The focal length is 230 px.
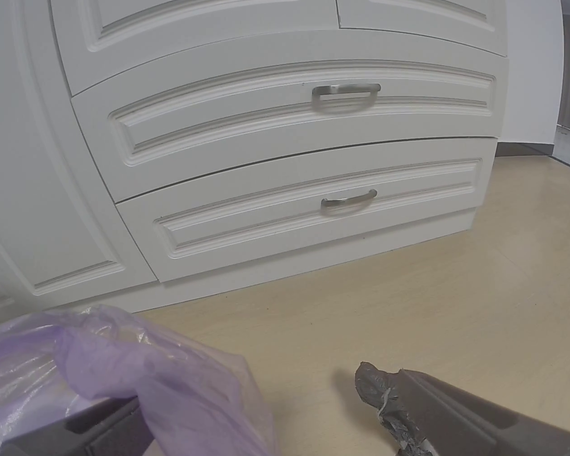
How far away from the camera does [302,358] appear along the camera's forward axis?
34.4cm

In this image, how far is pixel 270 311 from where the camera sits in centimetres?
44.1

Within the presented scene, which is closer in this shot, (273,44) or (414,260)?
(273,44)

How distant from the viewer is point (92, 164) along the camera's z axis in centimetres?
30.4

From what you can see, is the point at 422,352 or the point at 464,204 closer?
the point at 422,352

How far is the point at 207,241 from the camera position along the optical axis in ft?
1.376

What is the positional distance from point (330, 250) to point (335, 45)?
37.2 centimetres

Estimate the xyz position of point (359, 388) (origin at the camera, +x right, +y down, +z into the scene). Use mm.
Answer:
(85, 179, 219)

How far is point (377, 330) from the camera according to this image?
0.365 metres

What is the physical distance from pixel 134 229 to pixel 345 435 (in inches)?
18.21

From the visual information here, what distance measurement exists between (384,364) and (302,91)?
0.430m

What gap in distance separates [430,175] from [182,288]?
57.4cm

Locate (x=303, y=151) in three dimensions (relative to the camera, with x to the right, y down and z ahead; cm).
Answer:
(3.0, -12.2, 36.9)

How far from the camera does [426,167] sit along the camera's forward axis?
42.7 centimetres

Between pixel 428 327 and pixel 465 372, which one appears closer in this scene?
pixel 465 372

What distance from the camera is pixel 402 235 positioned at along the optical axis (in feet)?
1.690

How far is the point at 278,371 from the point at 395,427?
211mm

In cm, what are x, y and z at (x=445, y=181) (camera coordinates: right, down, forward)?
(34.6, -10.8, 45.0)

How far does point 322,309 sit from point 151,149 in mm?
401

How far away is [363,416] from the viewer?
0.813 ft

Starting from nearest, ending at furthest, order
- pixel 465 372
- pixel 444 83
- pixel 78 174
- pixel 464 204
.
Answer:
pixel 465 372
pixel 78 174
pixel 444 83
pixel 464 204

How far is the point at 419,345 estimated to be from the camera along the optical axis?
0.324 meters

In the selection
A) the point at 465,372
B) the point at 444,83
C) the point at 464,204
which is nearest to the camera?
the point at 465,372
